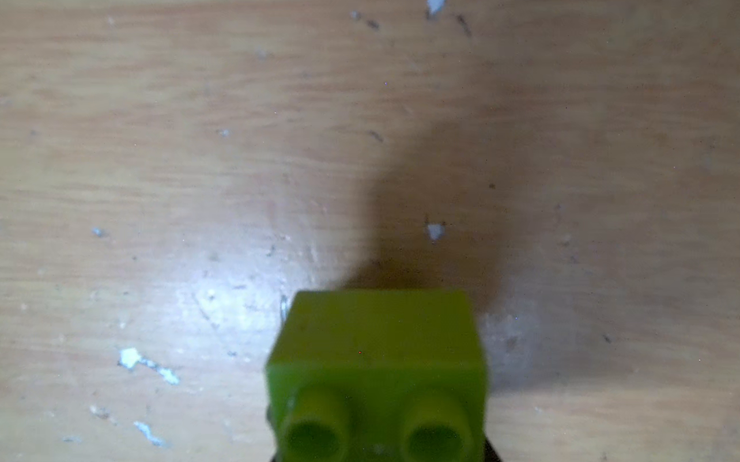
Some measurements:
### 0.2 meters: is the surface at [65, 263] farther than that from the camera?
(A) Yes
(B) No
(B) No

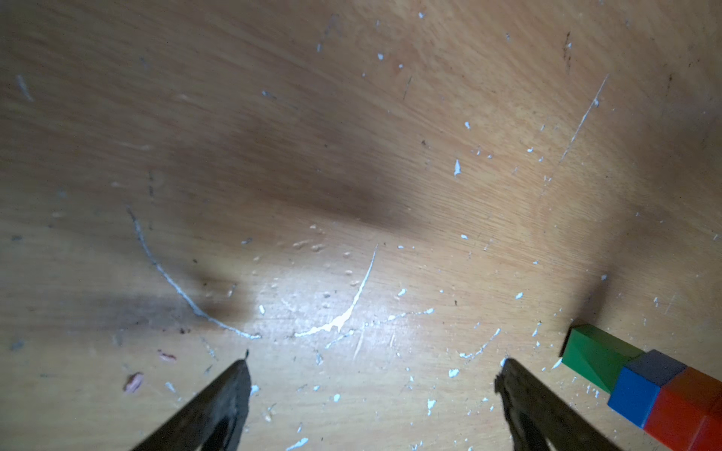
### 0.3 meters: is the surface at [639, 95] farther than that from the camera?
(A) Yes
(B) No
(B) No

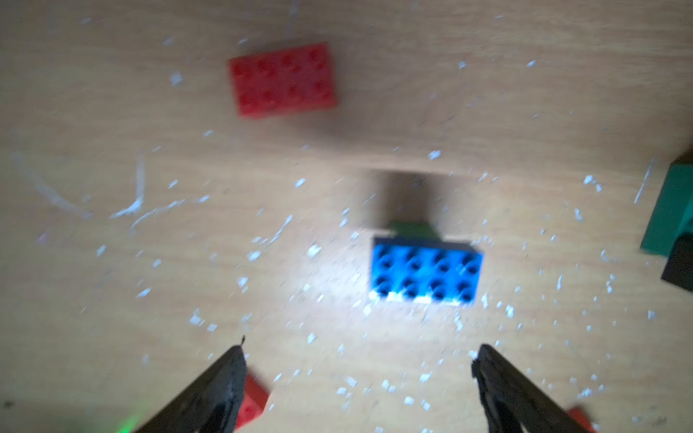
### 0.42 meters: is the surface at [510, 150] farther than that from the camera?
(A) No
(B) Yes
(A) No

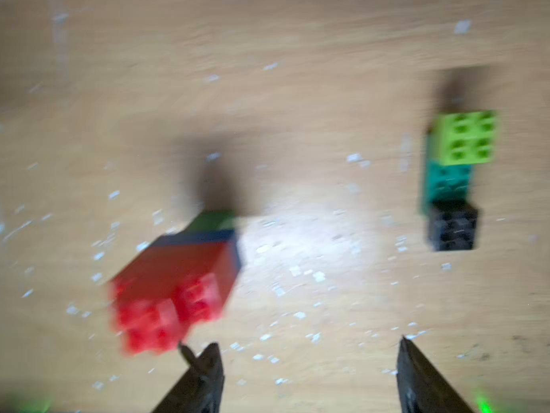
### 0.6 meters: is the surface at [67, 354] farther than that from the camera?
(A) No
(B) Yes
(A) No

